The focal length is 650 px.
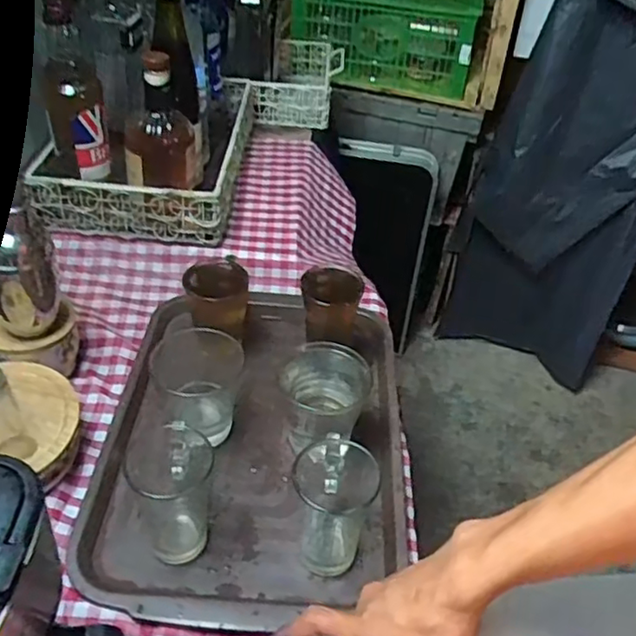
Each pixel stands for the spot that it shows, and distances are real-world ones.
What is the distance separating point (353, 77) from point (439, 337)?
722 mm

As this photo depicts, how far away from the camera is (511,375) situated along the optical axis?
1.729m

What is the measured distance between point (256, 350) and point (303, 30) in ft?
3.068

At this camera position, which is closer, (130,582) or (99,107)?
(130,582)

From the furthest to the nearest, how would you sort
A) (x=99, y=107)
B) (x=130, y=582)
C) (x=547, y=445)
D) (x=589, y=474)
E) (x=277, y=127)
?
(x=547, y=445) → (x=277, y=127) → (x=99, y=107) → (x=130, y=582) → (x=589, y=474)

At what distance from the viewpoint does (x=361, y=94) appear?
4.691ft

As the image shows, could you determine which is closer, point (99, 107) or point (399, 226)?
point (99, 107)

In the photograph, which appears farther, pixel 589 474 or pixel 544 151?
pixel 544 151

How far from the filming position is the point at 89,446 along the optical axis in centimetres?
66.7

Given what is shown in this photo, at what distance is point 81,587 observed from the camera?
1.789ft

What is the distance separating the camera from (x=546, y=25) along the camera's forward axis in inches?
51.73

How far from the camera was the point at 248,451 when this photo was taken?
685 mm

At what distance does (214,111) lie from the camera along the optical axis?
1065 mm

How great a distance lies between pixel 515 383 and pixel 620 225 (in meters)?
0.474

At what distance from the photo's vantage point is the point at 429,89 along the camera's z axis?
1.444 metres

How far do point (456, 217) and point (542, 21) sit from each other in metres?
0.464

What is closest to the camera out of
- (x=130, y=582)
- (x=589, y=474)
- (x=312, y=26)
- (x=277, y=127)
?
(x=589, y=474)

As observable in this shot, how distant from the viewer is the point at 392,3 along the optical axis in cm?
137.8

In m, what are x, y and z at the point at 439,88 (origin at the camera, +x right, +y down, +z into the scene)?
(0.270, -0.509, 1.444)

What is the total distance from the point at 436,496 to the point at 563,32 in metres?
1.002

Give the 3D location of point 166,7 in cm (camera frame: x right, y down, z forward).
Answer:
(-19.1, -39.3, 82.3)

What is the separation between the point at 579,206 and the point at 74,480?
4.182 feet

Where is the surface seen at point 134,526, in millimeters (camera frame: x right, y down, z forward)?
(-168, 191, 596)
